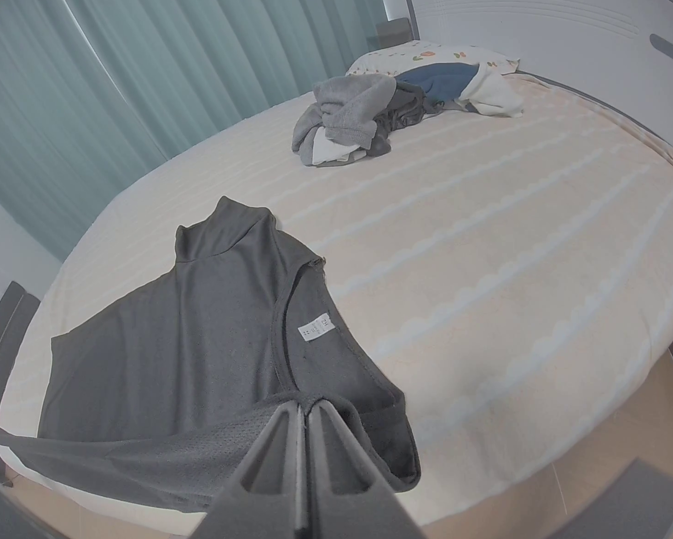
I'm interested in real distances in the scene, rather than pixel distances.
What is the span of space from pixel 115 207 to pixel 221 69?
996mm

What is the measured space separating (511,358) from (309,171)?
41.6 centimetres

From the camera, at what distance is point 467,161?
1.123ft

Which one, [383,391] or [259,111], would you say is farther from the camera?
[259,111]

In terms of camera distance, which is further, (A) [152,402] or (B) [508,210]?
(B) [508,210]

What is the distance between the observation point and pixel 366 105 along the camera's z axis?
0.368 meters

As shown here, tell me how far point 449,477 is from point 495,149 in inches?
17.69

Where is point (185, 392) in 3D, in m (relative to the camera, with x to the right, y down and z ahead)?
(-0.154, 0.129, 0.198)

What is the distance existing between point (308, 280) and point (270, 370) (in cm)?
10.5

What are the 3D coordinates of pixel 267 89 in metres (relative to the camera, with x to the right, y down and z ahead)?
(-0.382, -1.110, 1.225)

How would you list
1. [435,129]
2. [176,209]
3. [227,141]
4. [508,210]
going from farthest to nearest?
[227,141] > [176,209] > [435,129] > [508,210]

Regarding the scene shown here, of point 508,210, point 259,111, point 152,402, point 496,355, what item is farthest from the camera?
point 259,111

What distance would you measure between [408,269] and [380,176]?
0.186 metres

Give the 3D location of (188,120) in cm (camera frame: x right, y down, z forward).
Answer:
(-89.0, -95.7, 117.6)

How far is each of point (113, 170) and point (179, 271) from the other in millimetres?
1724

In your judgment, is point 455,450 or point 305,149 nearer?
point 455,450

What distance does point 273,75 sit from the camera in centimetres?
117.7

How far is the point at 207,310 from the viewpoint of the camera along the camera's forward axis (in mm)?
265

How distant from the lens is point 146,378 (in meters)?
0.218

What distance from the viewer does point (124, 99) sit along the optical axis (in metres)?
0.921

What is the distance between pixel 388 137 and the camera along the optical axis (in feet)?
1.484

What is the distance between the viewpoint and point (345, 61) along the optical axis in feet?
4.138

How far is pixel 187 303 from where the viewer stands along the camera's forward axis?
11.11 inches
